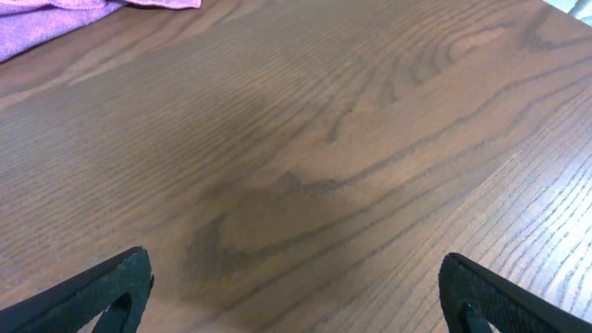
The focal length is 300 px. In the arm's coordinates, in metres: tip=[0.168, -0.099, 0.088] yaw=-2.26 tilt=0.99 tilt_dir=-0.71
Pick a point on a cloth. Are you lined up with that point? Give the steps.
Cloth: pixel (35, 19)
Going straight down, the gripper lands at: (288, 310)
Error right in the image ≈ -0.234 m
Error up in the image ≈ 0.234 m
Image right, in the arm's axes = (cos(yaw), sin(yaw)) = (cos(-2.26), sin(-2.26)) = (-0.636, -0.772)
Image up, in the arm's axes = (-sin(yaw), cos(yaw)) = (0.772, -0.636)
Move = error right * image right + error up * image up = -0.234 * (-0.636, -0.772) + 0.234 * (0.772, -0.636) = (0.329, 0.032) m
Goal = tip + move = (0.168, -0.099) + (0.329, 0.032) = (0.497, -0.067) m
Distance to move = sqrt(0.329^2 + 0.032^2) = 0.331 m
Lined up (within 0.02 m)? 0.331 >= 0.02, so no
